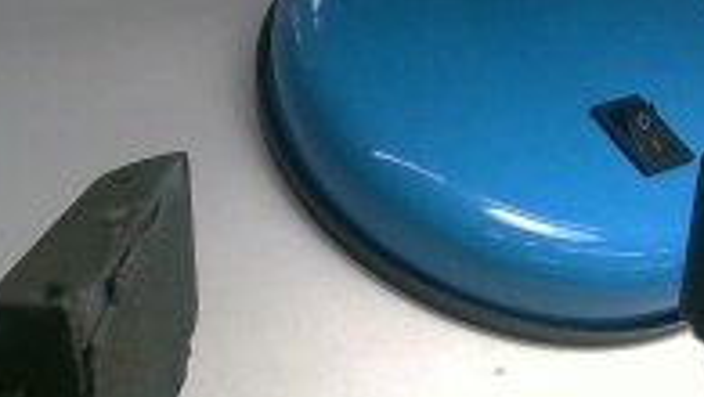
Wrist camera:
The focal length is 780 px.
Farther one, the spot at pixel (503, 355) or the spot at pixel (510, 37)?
the spot at pixel (510, 37)

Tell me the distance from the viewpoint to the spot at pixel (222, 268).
approx. 16.4cm

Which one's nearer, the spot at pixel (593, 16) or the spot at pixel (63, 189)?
the spot at pixel (63, 189)

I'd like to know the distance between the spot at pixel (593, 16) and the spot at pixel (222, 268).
approx. 11.7cm

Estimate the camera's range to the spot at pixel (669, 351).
approx. 17.3cm

